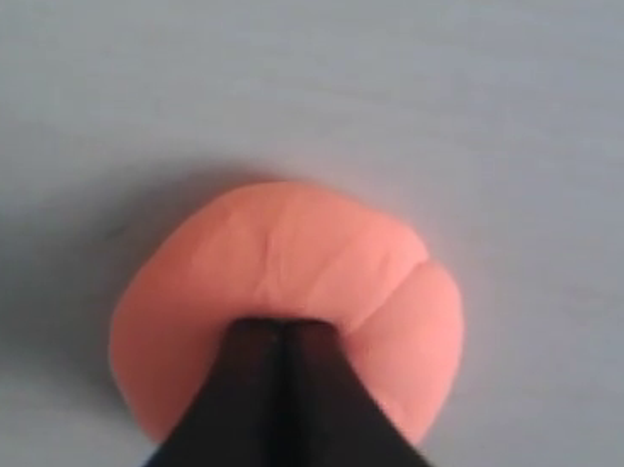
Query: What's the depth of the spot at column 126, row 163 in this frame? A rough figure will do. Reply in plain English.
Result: From where the picture was taken, the spot at column 126, row 163 is about 0.12 m away.
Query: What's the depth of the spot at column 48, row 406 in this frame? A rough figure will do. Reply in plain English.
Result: From where the picture was taken, the spot at column 48, row 406 is about 0.14 m away.
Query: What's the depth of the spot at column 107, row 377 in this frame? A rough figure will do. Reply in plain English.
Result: From where the picture was taken, the spot at column 107, row 377 is about 0.14 m away.
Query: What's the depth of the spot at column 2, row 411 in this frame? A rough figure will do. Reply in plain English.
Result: From where the picture was taken, the spot at column 2, row 411 is about 0.14 m away.
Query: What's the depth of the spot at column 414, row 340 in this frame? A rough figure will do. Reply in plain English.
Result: From where the picture was taken, the spot at column 414, row 340 is about 0.12 m away.
